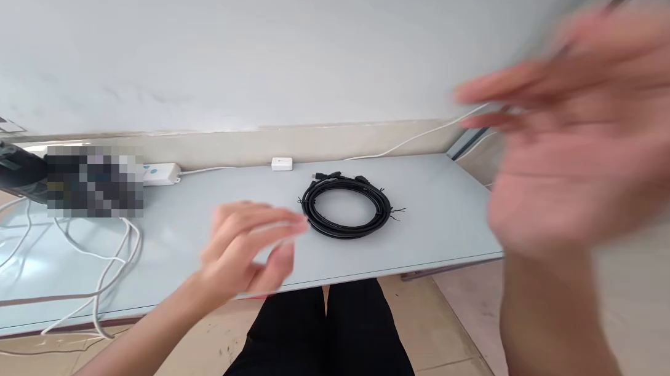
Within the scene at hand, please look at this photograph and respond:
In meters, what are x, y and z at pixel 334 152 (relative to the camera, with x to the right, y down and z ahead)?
(-0.003, -0.127, 0.539)

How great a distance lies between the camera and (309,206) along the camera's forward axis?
0.390 meters

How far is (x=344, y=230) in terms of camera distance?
37.6cm

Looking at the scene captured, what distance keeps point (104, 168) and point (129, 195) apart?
0.285 ft

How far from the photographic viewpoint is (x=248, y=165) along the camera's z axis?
0.501m

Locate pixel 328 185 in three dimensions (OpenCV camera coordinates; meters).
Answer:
(-0.015, -0.007, 0.442)

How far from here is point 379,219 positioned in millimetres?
392

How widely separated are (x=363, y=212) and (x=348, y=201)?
0.043 meters

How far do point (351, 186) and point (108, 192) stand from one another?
20.34 inches

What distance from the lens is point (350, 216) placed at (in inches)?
15.62

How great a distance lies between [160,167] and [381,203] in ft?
1.741

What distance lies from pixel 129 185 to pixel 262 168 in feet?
0.936

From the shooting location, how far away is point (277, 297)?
460 mm

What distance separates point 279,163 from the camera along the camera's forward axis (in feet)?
1.636

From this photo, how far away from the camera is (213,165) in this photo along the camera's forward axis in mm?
477

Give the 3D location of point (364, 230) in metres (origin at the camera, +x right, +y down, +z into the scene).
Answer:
(0.057, 0.112, 0.387)

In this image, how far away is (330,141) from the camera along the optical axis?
0.513 metres
